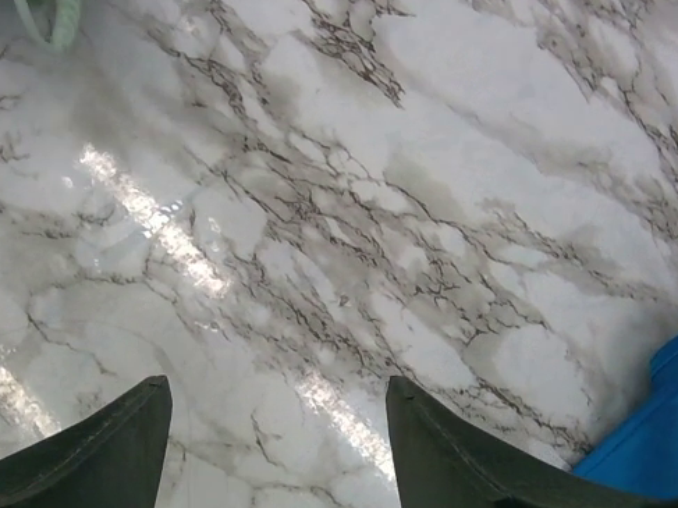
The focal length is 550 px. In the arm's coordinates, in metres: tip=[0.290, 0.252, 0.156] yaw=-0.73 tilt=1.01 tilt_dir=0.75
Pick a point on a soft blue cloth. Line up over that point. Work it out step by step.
Soft blue cloth: pixel (667, 453)
Spot straight below the gripper: (248, 391)
Gap right in the picture: about 0.208 m
Gap up in the picture: about -0.034 m
Picture right, in the arm's axes = (cos(yaw), sin(yaw)) = (cos(-0.73), sin(-0.73)) = (0.745, -0.667)
Picture up, in the arm's axes = (-sin(yaw), cos(yaw)) = (0.667, 0.745)
Move = gap right * picture right + gap up * picture up = 0.208 * (0.745, -0.667) + (-0.034) * (0.667, 0.745) = (0.132, -0.164) m
Goal = tip + move = (0.290, 0.252) + (0.132, -0.164) = (0.422, 0.088) m
Length of the move = sqrt(0.132^2 + (-0.164)^2) = 0.211 m
Lined up before moving (within 0.02 m)? 0.211 >= 0.02, so no
